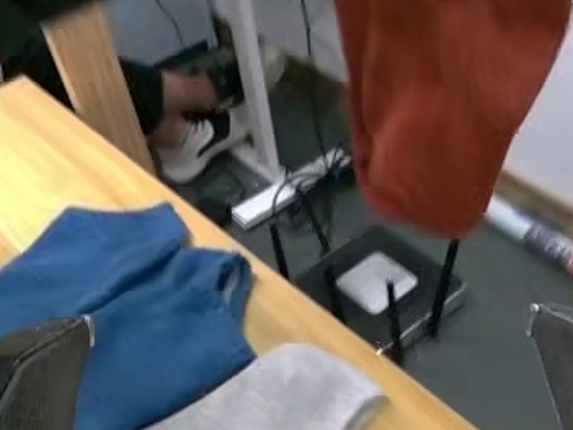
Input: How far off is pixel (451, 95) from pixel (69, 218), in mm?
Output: Estimated: 267 mm.
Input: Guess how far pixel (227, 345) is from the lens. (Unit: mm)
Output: It's roughly 330 mm from the lens.
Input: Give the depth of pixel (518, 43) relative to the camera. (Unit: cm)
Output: Approximately 24.6 cm.
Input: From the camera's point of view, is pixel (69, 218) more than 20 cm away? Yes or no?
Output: yes
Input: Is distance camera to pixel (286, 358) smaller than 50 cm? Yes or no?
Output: yes
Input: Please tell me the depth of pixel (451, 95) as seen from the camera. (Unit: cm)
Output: Depth: 26.6 cm.
